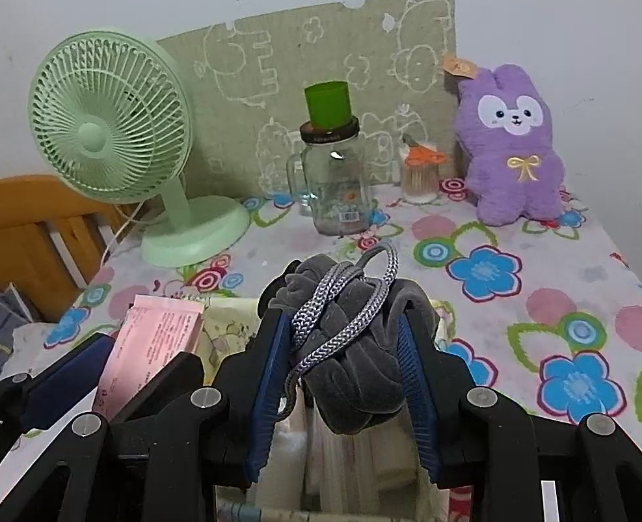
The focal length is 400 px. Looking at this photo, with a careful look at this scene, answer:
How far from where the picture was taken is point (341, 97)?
422mm

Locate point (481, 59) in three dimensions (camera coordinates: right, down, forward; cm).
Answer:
(22.7, -28.2, 48.4)

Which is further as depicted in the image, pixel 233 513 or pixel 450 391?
pixel 233 513

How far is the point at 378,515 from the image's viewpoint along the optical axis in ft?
0.685

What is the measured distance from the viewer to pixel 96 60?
325mm

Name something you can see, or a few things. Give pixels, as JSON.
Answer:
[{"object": "grey-and-white braided cord", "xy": [345, 334]}]

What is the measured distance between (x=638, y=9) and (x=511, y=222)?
0.425 meters

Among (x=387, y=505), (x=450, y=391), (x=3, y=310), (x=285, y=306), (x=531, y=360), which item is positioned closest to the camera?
(x=450, y=391)

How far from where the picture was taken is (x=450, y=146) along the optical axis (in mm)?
570

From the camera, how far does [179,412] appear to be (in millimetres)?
77

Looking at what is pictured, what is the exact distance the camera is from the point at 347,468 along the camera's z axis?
22.1cm

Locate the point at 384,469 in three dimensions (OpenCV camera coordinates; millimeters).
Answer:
(37, 129, 220)

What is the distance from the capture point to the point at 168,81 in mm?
359

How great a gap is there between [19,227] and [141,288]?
0.520 meters

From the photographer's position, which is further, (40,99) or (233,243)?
(233,243)

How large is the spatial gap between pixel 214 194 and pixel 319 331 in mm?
588

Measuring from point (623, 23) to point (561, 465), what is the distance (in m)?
0.665

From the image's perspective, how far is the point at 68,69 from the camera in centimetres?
32.8
